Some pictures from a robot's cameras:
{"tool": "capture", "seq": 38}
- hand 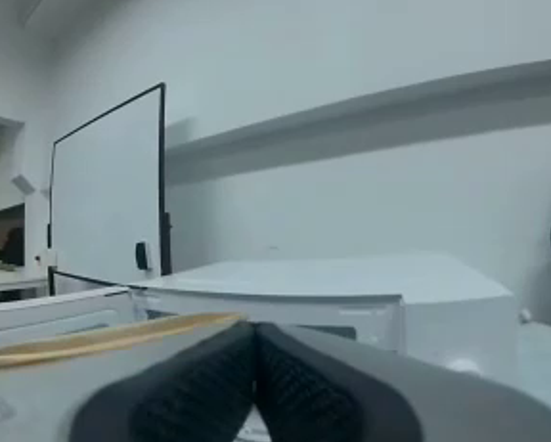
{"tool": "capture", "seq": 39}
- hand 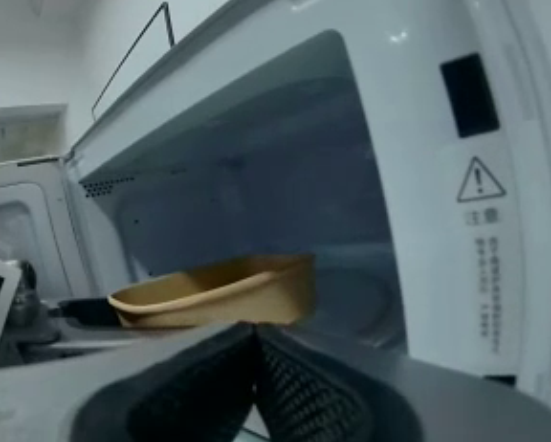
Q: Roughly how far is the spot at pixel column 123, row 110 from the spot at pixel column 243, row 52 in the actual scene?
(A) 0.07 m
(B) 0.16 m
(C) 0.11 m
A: (C) 0.11 m
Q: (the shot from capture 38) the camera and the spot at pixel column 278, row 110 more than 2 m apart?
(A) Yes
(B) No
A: (B) No
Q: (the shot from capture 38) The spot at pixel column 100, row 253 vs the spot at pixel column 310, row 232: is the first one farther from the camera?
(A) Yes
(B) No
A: (A) Yes
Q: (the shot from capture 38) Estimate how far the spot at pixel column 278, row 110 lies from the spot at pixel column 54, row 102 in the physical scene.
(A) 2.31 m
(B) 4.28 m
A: (A) 2.31 m
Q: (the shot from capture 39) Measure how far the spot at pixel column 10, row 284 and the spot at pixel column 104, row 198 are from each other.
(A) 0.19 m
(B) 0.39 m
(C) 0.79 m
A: (A) 0.19 m
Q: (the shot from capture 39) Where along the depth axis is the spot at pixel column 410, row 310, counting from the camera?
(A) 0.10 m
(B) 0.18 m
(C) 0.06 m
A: (A) 0.10 m
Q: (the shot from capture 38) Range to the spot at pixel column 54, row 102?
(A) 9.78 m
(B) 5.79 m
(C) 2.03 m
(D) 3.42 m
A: (C) 2.03 m
